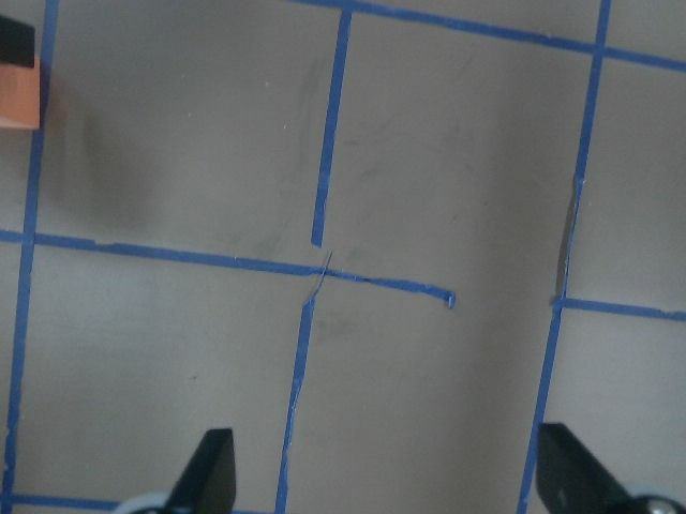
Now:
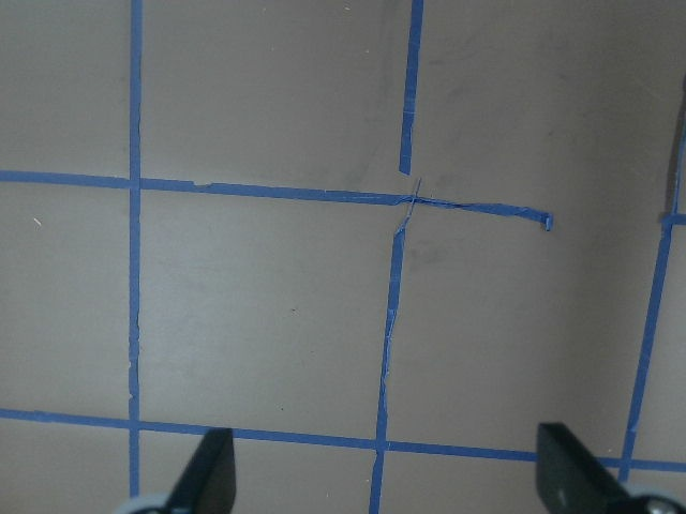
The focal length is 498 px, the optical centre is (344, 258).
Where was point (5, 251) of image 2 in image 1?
out of view
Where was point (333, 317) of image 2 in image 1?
[237, 386]
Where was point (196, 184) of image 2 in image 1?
[97, 243]
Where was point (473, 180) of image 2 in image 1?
[382, 256]
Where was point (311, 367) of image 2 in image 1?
hidden
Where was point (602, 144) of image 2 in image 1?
[502, 230]
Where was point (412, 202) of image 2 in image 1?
[322, 274]
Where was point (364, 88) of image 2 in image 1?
[280, 160]
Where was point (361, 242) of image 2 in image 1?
[269, 311]
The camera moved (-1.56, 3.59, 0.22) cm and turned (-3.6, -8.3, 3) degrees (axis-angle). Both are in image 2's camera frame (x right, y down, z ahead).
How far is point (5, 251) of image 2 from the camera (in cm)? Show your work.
Same point in image 1: out of view, so can't triangulate
Depth by eye ≈ 47.1 cm
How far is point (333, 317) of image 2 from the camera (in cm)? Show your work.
Same point in image 1: (237, 386)
Lens distortion: small
With the camera's turn undone = (237, 386) rotated by (3.6, 8.3, -3) degrees = (317, 354)
Shift in y = 354 − 317 = 37 px
Pixels from centre = 354 − 258 = 96 px
Depth = (focal length × move down − pixels from centre × move ahead) / shift = (498 × 3.59 − 96 × 0.22) / 37 = (1787.82 − 21.12) / 37 = 1766.7 / 37 = 47.7 cm
